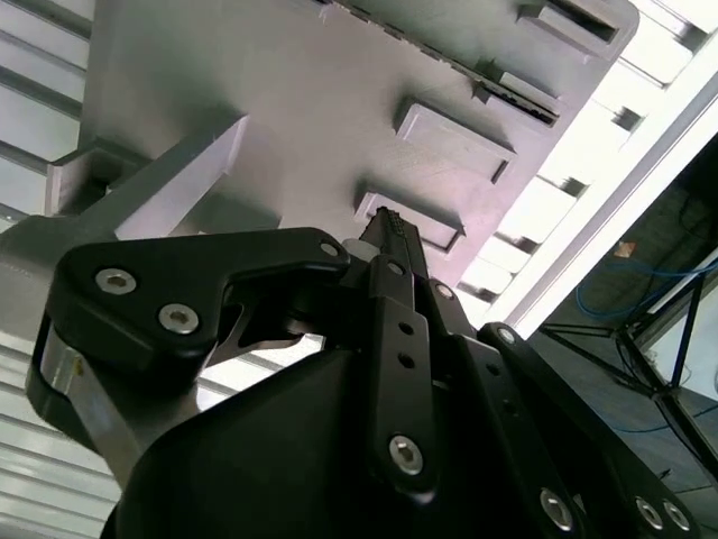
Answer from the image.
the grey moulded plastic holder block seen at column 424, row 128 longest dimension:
2 inches
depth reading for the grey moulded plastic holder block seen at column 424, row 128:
8 inches
